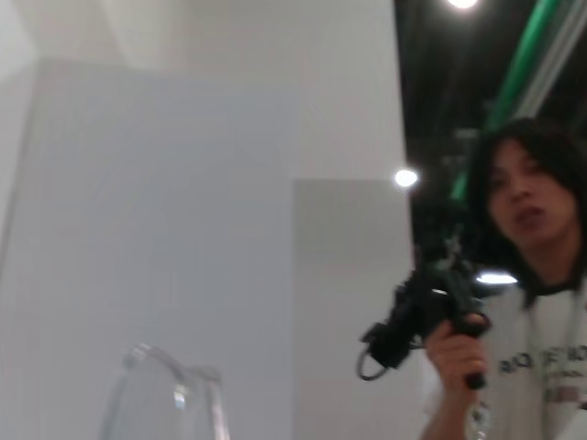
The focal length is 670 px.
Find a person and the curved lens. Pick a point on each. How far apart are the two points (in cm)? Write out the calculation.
Person: at (525, 320), depth ≈ 108.8 cm
Curved lens: at (157, 419), depth ≈ 82.4 cm
Offset across the image ≈ 54.6 cm
Depth offset = 108.8 - 82.4 = 26.4 cm
Total distance = √(offset across the image² + depth offset²) = √(54.6² + 26.4²) = 60.6 cm
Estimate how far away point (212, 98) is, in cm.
107.9
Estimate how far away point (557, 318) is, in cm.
106.5
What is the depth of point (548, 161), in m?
1.086
